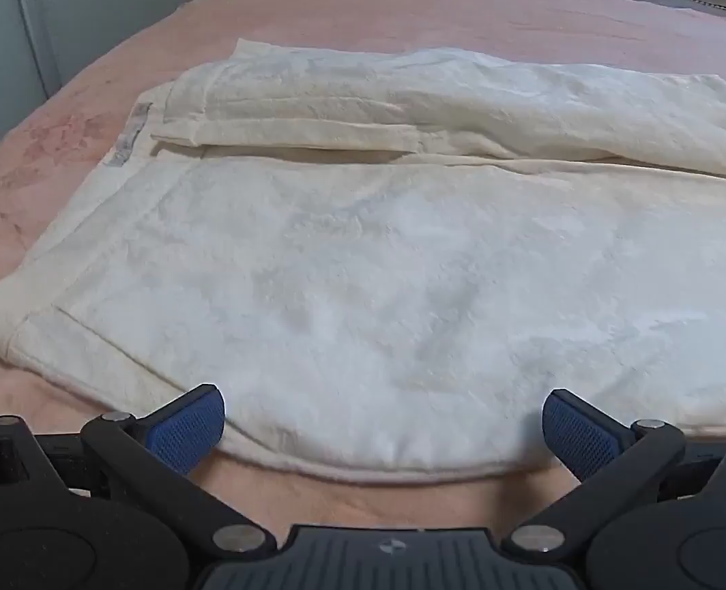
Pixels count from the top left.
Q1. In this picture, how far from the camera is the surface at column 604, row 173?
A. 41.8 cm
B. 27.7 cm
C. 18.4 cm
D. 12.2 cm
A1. B

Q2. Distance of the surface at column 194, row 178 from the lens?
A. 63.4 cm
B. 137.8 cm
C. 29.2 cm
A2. C

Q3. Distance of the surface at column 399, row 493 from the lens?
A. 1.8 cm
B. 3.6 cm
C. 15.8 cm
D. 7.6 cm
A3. C

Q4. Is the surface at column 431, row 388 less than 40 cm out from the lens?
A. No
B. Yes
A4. B

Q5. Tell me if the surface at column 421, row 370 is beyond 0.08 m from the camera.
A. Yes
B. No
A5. A

